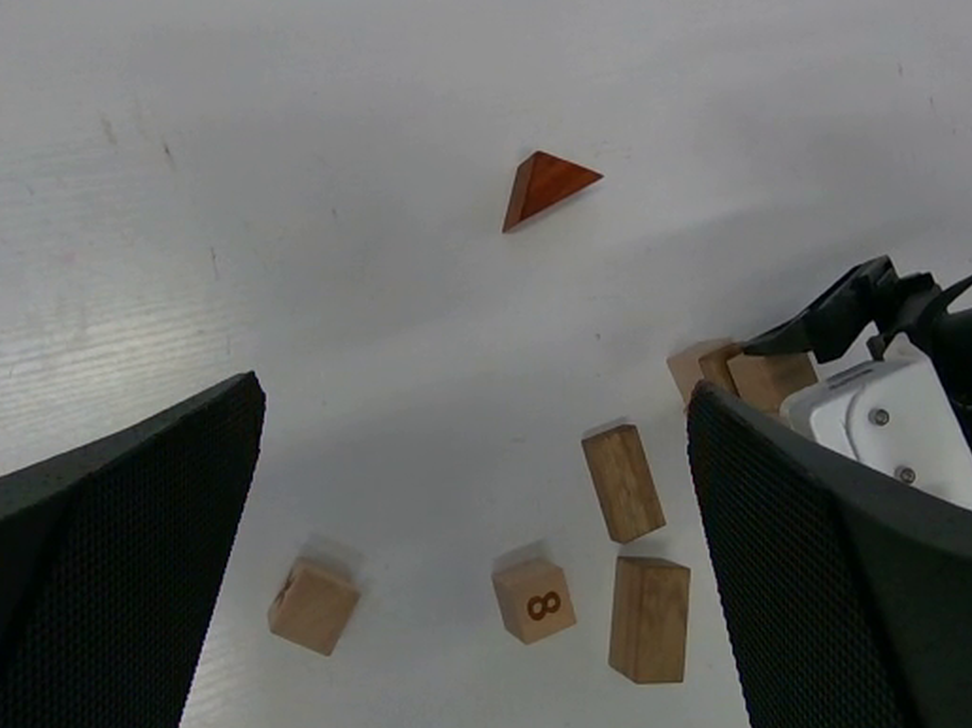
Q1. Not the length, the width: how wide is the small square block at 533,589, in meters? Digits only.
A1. 0.035

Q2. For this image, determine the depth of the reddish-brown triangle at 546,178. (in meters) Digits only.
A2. 0.401

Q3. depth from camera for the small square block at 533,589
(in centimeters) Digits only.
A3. 36.8

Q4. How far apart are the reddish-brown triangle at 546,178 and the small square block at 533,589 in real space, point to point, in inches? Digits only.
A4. 8.4

